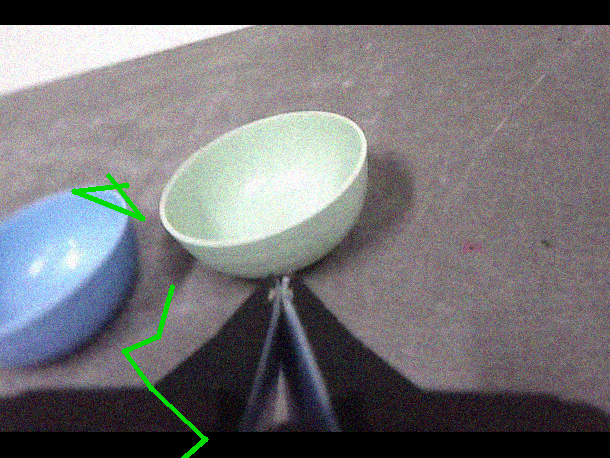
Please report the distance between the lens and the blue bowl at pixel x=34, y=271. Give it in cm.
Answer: It's 39.5 centimetres away.
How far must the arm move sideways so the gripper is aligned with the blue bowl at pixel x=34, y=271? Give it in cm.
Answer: I'd say 18.4 centimetres left.
